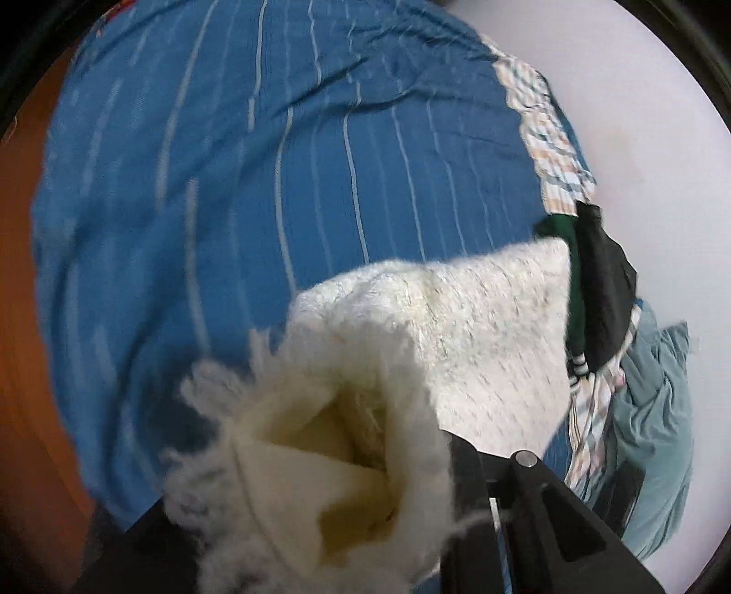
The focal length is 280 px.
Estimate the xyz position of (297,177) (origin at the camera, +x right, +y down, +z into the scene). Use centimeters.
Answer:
(-5.7, -9.7, 19.4)

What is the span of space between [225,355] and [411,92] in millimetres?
372

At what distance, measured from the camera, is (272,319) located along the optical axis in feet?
0.585

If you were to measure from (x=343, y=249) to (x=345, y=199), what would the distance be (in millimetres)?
44

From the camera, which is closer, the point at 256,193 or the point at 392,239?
the point at 256,193

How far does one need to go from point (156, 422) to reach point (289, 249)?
6.02 inches

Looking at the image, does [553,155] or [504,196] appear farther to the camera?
[553,155]

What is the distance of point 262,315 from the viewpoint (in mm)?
175

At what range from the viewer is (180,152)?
0.472ft

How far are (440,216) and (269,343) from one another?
0.682ft

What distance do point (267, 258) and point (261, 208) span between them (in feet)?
0.124

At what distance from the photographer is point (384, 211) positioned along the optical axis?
235mm

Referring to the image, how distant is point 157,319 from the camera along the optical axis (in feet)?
0.440

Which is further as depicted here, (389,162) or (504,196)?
(504,196)

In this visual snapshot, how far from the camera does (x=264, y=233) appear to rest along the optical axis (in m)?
0.179

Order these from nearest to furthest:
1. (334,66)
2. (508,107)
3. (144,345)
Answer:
(144,345)
(334,66)
(508,107)

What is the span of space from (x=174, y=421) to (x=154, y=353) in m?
0.045

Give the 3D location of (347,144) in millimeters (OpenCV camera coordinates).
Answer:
(-20, -145, 222)

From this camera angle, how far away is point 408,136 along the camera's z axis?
0.268 meters

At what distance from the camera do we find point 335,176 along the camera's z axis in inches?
8.38

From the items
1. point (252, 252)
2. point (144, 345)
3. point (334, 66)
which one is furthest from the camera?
point (334, 66)

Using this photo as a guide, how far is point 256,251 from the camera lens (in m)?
0.175

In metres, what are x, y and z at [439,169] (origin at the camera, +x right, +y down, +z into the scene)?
(0.079, -0.154, 0.286)
